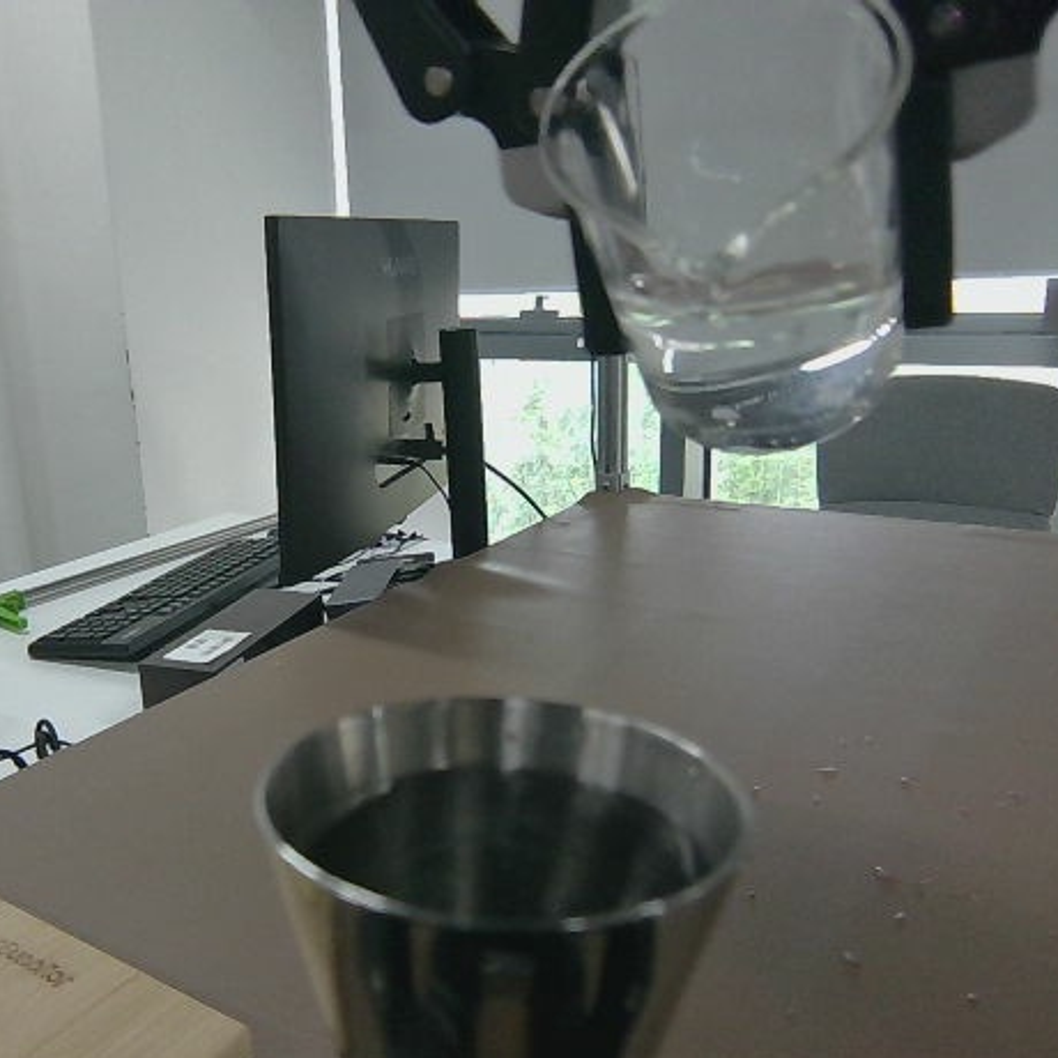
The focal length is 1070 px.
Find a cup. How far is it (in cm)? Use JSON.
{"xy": [507, 868], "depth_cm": 12.2}
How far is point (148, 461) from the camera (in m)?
2.427
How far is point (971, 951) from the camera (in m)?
0.475
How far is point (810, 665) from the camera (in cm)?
80.2
